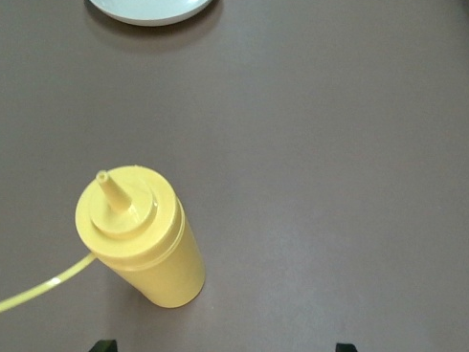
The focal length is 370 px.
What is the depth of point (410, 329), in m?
0.36
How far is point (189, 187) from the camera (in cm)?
41.2
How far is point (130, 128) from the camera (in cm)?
44.1
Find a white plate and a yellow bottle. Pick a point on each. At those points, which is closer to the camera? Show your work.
White plate: pixel (138, 5), depth ≈ 51.7 cm
Yellow bottle: pixel (131, 222), depth ≈ 20.8 cm
Comparison: 20.8 < 51.7
Closer: yellow bottle
